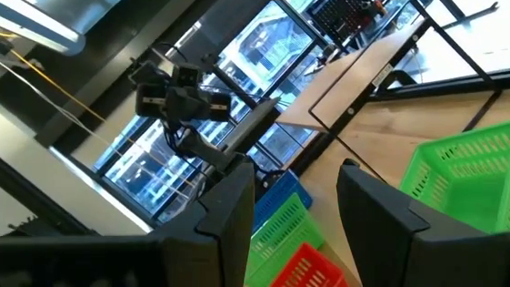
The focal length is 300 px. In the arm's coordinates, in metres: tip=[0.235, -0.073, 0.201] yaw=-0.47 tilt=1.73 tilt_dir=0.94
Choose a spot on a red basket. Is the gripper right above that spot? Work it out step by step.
Red basket: at (307, 271)
Where the gripper would land: below the image
Offset right in the image ≈ -0.126 m
Offset up in the image ≈ 0.258 m
Image right, in the arm's axes = (cos(yaw), sin(yaw)) = (cos(-0.47), sin(-0.47)) = (0.892, -0.453)
Image up, in the arm's axes = (-sin(yaw), cos(yaw)) = (0.453, 0.892)
Move = offset right × image right + offset up × image up = -0.126 × (0.892, -0.453) + 0.258 × (0.453, 0.892) = (0.004, 0.287) m
Goal = tip + move = (0.235, -0.073) + (0.004, 0.287) = (0.239, 0.214) m
Length of the move = √(0.004² + 0.287²) = 0.287 m
Lined up (within 0.02 m)? 0.287 ≥ 0.02, so no
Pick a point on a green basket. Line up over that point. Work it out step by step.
Green basket: at (474, 171)
Where the gripper would land: below the image
Offset right in the image ≈ 0.107 m
Offset up in the image ≈ 0.208 m
Image right, in the arm's axes = (cos(yaw), sin(yaw)) = (cos(-0.47), sin(-0.47)) = (0.892, -0.453)
Image up, in the arm's axes = (-sin(yaw), cos(yaw)) = (0.453, 0.892)
Move = offset right × image right + offset up × image up = 0.107 × (0.892, -0.453) + 0.208 × (0.453, 0.892) = (0.190, 0.137) m
Goal = tip + move = (0.235, -0.073) + (0.190, 0.137) = (0.425, 0.064) m
Length of the move = √(0.190² + 0.137²) = 0.234 m
Lined up to begin with (within 0.02 m)? 0.234 ≥ 0.02, so no
